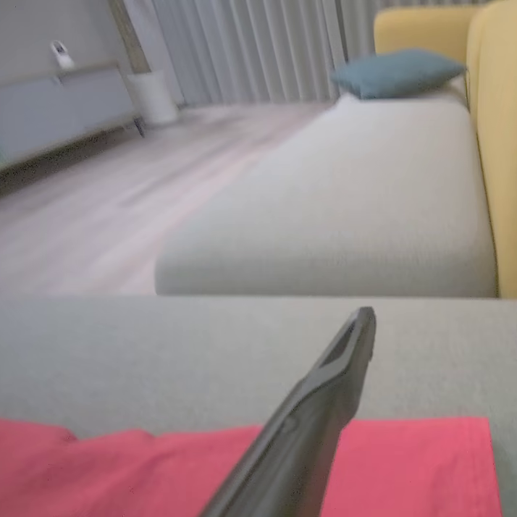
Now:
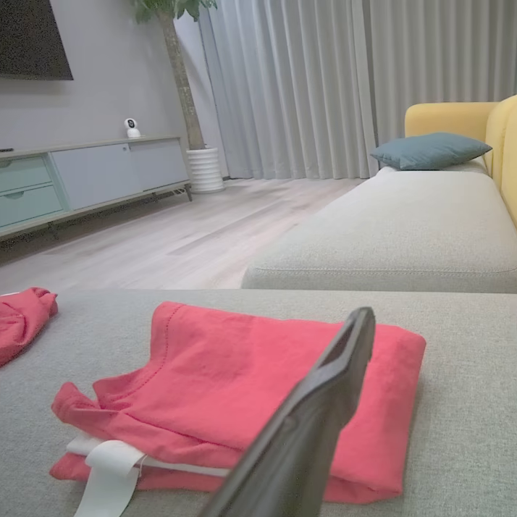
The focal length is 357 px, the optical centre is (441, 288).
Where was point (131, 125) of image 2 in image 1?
[60, 50]
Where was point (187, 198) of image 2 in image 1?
[139, 133]
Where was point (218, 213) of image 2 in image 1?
[171, 152]
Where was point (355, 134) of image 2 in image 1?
[320, 47]
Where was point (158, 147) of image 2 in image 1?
[93, 78]
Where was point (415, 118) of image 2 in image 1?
[385, 28]
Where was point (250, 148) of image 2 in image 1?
[203, 69]
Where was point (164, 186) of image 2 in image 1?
[109, 121]
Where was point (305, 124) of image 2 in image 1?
[263, 37]
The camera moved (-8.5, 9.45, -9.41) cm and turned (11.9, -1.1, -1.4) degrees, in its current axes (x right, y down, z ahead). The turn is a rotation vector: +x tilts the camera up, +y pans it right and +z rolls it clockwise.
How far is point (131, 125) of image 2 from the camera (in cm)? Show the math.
Match in image 1: (60, 50)
Lens distortion: too large to triangulate
Depth ≈ 255.5 cm
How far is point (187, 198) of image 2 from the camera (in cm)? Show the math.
Match in image 1: (139, 133)
Lens distortion: too large to triangulate
Depth ≈ 291.4 cm
